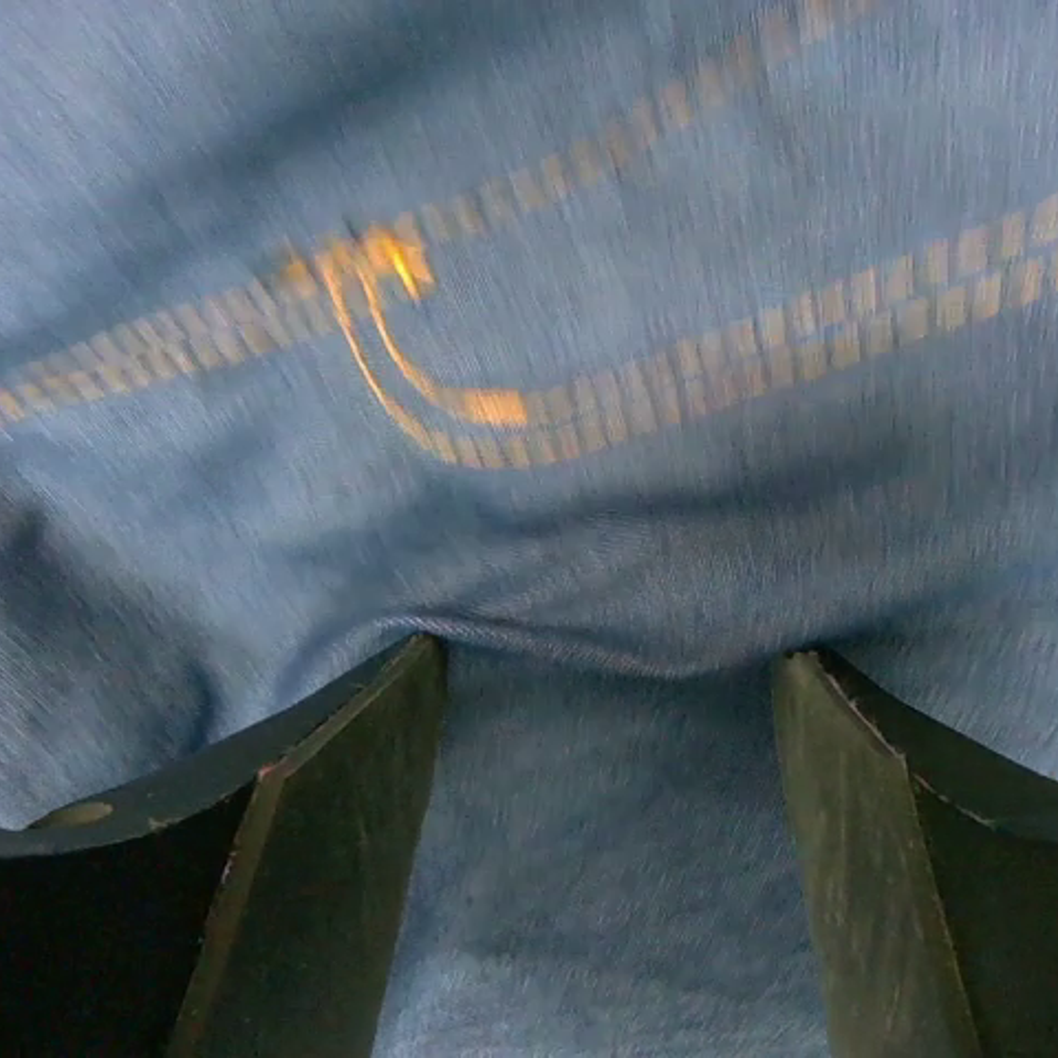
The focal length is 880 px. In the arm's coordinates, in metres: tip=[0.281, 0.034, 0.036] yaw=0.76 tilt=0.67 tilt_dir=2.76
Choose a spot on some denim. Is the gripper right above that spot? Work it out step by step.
Denim: at (893, 331)
Where the gripper would land: (606, 648)
Offset right in the picture ~ 0.044 m
Offset up in the picture ~ 0.052 m
Picture right, in the arm's axes = (cos(yaw), sin(yaw)) = (cos(0.76), sin(0.76)) = (0.725, 0.689)
Picture up, in the arm's axes = (-sin(yaw), cos(yaw)) = (-0.689, 0.725)
Move = offset right * picture right + offset up * picture up = 0.044 * (0.725, 0.689) + 0.052 * (-0.689, 0.725) = (-0.004, 0.068) m
New position = tip + move = (0.281, 0.034) + (-0.004, 0.068) = (0.277, 0.102) m
Distance to move = sqrt((-0.004)**2 + 0.068**2) = 0.068 m
Lined up (within 0.02 m)? 0.068 >= 0.02, so no
